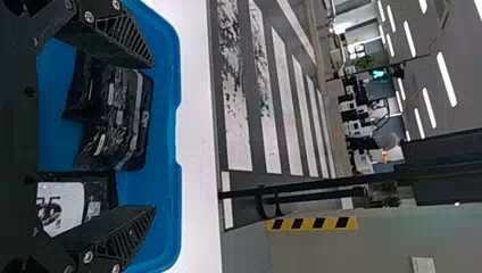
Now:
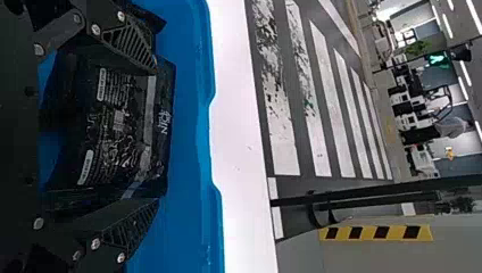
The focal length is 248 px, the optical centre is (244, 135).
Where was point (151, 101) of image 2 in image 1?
[138, 104]
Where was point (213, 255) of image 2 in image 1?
[174, 204]
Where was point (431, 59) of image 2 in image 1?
[374, 74]
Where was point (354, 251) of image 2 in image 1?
[295, 240]
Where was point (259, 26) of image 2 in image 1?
[223, 28]
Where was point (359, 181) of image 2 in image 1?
[306, 179]
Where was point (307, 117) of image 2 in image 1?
[262, 118]
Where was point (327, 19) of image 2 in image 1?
[288, 27]
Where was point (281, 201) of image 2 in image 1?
[232, 193]
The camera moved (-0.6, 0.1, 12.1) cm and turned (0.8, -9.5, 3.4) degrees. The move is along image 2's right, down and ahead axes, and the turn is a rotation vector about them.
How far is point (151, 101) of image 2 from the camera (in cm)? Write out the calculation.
Match in image 1: (138, 104)
Lens distortion: small
With the camera's turn undone = (138, 104) rotated by (-0.8, 9.5, -3.4) degrees = (182, 114)
Parallax in x = 182 - 151 = 31 px
Pixels from centre = 182 - 244 = -62 px
Depth = (focal length * move right - pixels from centre * move ahead) / parallax = (248 * (-0.6) - (-62) * 12.1) / 31 = (-148.8 - (-750.2)) / 31 = 601.4 / 31 = 19.4 cm
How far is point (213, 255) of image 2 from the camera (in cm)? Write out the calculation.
Match in image 1: (174, 204)
Lens distortion: small
With the camera's turn undone = (174, 204) rotated by (-0.8, 9.5, -3.4) degrees = (221, 208)
Parallax in y = 208 - 255 = -47 px
Pixels from centre = 208 - 135 = 73 px
Depth = (focal length * move down - pixels from centre * move ahead) / parallax = (248 * 0.1 - 73 * 12.1) / (-47) = (24.8 - 883.3) / (-47) = -858.5 / (-47) = 18.3 cm
